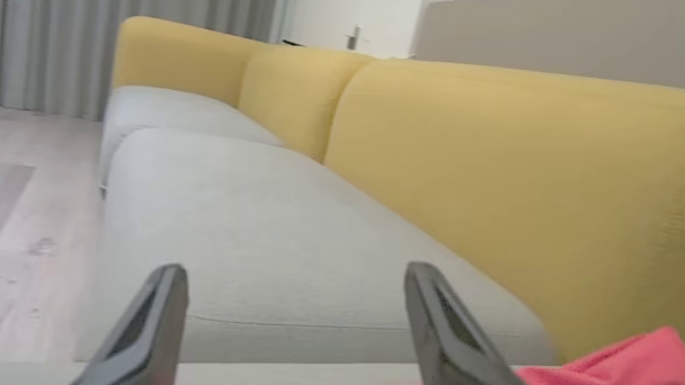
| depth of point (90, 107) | 330.2 cm. |
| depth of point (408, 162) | 125.4 cm. |
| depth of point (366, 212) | 102.5 cm. |
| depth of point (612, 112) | 82.2 cm. |
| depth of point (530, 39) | 144.2 cm. |
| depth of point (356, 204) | 105.7 cm. |
